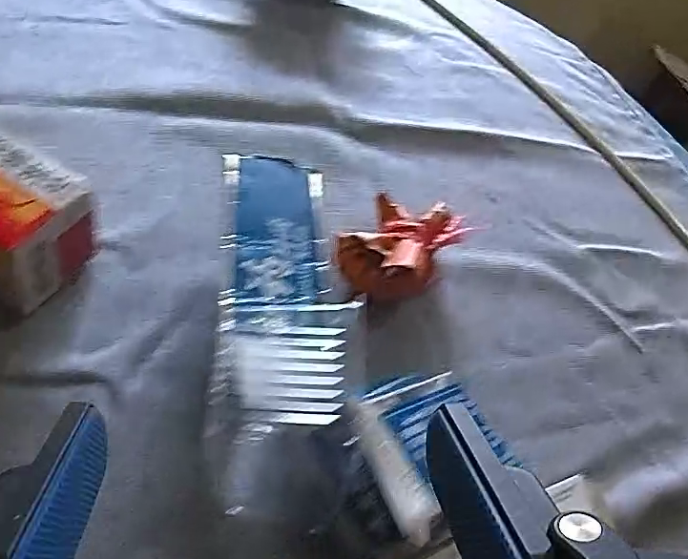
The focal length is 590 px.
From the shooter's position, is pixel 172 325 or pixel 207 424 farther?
pixel 172 325

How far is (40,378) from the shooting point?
8.11 inches

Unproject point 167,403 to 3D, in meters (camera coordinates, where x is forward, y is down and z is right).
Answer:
(0.220, 0.050, -0.069)

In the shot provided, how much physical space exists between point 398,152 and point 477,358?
0.15m

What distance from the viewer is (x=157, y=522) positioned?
190 millimetres

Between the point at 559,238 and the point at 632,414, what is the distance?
0.13 metres

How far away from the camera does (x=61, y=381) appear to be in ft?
0.69

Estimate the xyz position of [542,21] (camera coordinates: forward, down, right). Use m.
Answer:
(1.408, -0.680, 0.554)

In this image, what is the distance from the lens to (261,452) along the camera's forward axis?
0.725 ft

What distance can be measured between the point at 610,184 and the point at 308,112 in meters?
0.26

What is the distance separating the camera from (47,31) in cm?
35.0

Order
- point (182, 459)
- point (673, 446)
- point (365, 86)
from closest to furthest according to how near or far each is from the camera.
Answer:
point (182, 459)
point (673, 446)
point (365, 86)

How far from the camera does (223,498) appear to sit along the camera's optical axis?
0.20 metres

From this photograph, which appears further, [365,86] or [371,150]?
[365,86]

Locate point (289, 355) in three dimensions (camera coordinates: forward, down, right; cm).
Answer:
(19.3, 2.5, -1.8)

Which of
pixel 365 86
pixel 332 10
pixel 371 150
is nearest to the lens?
pixel 371 150

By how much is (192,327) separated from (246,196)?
63 mm

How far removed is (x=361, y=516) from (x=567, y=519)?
0.353ft

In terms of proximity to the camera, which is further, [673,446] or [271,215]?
[673,446]

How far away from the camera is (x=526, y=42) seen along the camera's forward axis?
0.60 meters

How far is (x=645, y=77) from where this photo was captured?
1.48 metres

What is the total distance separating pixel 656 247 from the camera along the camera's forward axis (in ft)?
1.37

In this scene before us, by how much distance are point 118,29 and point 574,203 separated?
0.36 meters
